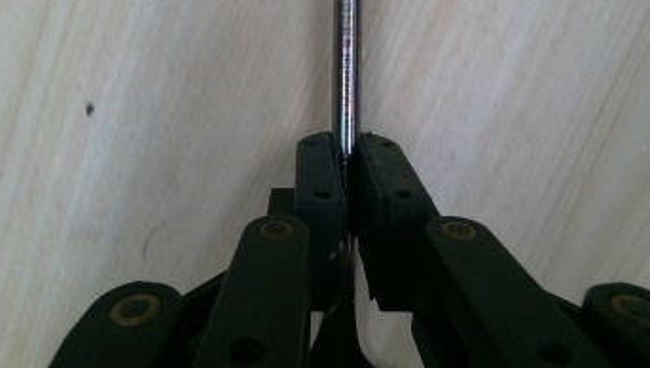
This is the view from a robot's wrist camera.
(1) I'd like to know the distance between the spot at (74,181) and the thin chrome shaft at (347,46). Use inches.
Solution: Looks like 3.2 inches.
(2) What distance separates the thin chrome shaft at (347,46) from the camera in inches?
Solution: Around 3.8 inches.
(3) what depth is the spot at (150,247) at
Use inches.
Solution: It's 4.5 inches away.
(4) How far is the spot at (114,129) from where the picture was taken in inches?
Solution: Depth: 4.3 inches.
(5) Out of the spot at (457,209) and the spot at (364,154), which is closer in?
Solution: The spot at (364,154), I think.
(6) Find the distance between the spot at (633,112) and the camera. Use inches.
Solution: Roughly 4.6 inches.
